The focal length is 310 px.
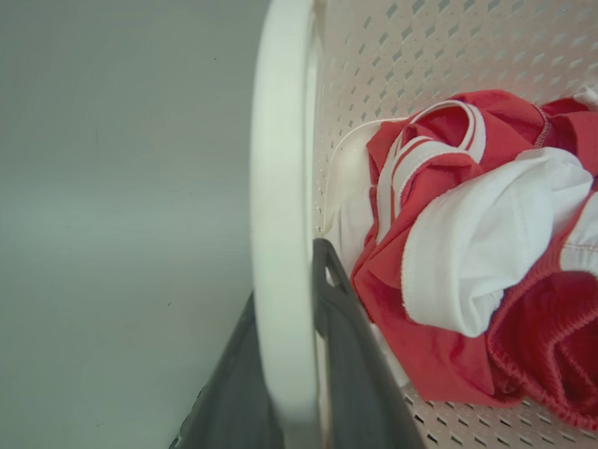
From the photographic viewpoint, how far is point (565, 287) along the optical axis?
136mm

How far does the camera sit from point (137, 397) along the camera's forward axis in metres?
0.298

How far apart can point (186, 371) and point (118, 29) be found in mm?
386

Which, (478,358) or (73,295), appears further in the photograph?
(73,295)

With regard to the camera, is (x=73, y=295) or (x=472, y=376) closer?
(x=472, y=376)

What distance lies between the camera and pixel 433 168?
15.4 cm

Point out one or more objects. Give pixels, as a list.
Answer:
- laundry basket [493,43]

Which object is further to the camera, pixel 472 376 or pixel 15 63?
pixel 15 63

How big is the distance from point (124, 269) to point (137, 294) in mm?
29

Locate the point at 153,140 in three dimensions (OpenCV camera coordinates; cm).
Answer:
(-15.5, -8.9, 32.6)

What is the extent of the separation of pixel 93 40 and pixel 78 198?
0.183 m

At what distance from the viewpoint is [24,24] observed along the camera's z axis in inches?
13.63

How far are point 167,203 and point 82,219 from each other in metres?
0.095

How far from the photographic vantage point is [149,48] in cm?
34.4

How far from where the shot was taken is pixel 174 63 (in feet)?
1.116

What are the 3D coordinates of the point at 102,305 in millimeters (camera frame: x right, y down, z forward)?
(-204, 85, 307)

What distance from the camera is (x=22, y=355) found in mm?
303

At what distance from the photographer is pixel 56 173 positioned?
327 mm
